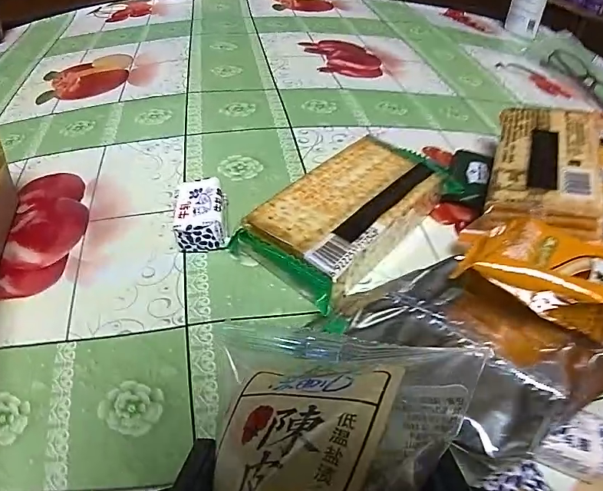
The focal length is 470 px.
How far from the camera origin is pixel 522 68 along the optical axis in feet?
1.427

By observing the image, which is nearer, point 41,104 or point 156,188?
point 156,188

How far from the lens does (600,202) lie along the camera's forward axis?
17.5 centimetres

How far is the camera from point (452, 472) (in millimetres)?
93

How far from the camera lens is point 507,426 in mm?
120

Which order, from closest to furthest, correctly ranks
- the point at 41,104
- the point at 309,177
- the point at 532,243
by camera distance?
the point at 532,243 < the point at 309,177 < the point at 41,104

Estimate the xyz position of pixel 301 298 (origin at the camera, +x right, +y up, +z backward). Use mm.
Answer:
(0, -20, -179)

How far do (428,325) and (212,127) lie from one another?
0.182 meters

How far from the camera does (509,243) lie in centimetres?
14.8

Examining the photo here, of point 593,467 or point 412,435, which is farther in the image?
point 593,467

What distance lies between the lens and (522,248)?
145mm

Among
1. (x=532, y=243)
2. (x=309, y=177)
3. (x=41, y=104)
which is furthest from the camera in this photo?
(x=41, y=104)

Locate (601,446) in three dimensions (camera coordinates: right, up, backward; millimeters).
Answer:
(101, -63, -124)

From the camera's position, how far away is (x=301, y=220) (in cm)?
18.3

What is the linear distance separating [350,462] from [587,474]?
102 millimetres

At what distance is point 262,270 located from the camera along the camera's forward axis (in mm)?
188

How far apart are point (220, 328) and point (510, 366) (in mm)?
100

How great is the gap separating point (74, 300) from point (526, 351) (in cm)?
16.6

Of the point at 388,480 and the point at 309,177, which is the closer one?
the point at 388,480

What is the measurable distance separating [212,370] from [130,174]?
0.127 m

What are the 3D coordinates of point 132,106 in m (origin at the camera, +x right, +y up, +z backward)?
(-0.110, 0.094, -0.290)

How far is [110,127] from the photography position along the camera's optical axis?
0.269 m

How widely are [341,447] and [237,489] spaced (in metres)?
0.026
